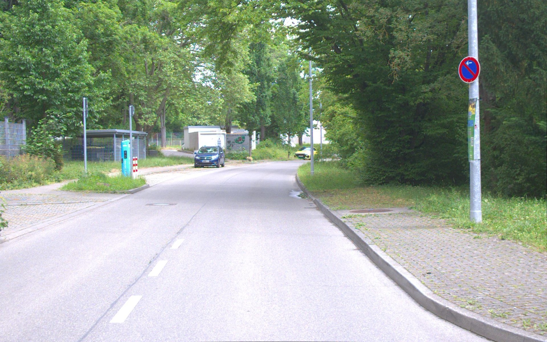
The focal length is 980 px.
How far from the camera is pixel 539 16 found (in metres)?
18.2

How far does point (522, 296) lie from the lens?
925 cm

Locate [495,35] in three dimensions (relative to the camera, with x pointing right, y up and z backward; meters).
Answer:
(4.56, 2.66, -19.86)

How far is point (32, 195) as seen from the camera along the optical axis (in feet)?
90.7

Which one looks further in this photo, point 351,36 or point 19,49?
point 19,49

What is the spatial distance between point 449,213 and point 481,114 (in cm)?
1134

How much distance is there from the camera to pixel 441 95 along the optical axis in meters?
29.1

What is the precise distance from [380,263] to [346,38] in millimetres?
15902

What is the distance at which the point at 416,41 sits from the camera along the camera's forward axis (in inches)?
1130

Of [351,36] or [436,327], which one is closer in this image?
[436,327]

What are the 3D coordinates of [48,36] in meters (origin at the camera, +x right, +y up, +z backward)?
(-8.86, 5.16, -38.71)

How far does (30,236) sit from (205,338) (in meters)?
9.24

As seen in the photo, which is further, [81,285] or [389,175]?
[389,175]

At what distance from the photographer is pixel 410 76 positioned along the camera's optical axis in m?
28.7

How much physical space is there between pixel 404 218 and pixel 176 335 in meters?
10.8

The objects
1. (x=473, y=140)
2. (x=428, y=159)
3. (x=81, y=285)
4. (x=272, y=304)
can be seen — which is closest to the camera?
(x=272, y=304)

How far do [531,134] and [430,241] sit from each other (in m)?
6.52

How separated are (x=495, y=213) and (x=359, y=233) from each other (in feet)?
7.86

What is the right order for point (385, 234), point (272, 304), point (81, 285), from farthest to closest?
point (385, 234) > point (81, 285) > point (272, 304)

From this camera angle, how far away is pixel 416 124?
98.7 ft

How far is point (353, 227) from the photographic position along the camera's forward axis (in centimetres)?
1725

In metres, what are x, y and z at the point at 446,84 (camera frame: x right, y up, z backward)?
(4.48, 2.11, -24.93)

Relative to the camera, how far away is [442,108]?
30.8 m
